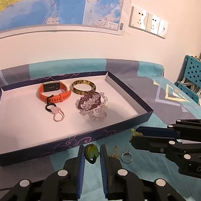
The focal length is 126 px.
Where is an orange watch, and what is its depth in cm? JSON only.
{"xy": [54, 91], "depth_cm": 28.5}
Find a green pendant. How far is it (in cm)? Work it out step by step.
Position in the image: (91, 152)
Opposite edges: (92, 143), (92, 164)
Apparent size = 164 - 143 = 21 px
Actual size: about 2.1 cm
Depth = focal length * actual size / apparent size = 126 * 2.1 / 21 = 12.6 cm
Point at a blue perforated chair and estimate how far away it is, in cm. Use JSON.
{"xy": [193, 76], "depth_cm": 61.6}
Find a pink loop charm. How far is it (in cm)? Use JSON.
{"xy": [56, 113], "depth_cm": 23.3}
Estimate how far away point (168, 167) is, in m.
0.177
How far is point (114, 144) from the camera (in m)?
0.203
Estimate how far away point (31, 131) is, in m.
0.193
